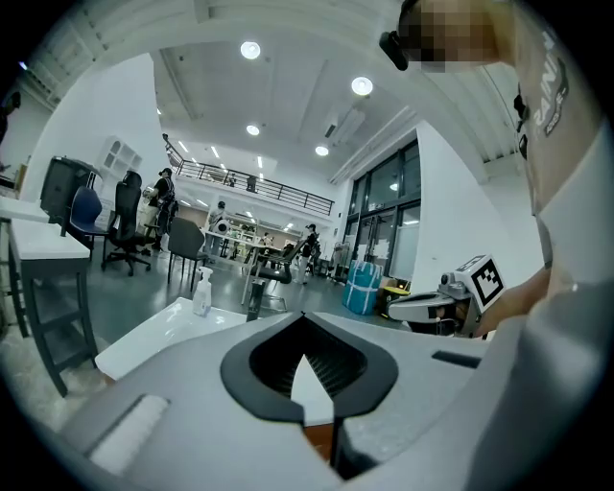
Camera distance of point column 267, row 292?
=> About 236.7 centimetres from the camera.
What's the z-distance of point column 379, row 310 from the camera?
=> Point column 379, row 310 sits about 238.8 centimetres away.
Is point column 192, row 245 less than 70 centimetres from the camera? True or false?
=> False
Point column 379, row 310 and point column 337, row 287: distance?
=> Best guess: 205.3 centimetres.
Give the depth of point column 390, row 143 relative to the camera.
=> Its depth is about 347.9 centimetres.
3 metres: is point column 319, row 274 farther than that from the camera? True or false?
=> True
